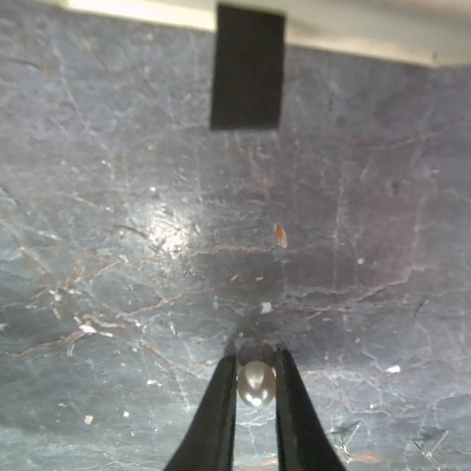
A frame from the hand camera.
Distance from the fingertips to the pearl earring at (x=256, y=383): 0.3 centimetres.
